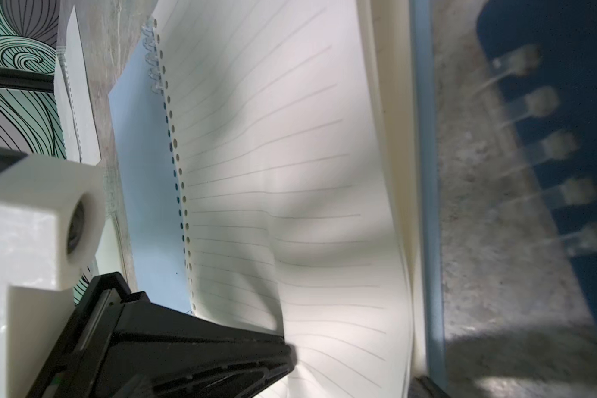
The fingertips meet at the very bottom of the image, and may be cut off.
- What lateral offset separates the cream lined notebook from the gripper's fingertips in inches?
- Just about 0.5 inches right.
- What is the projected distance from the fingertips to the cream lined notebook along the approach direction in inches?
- Around 2.2 inches to go.
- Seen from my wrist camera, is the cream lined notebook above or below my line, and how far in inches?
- 1.3 inches up.
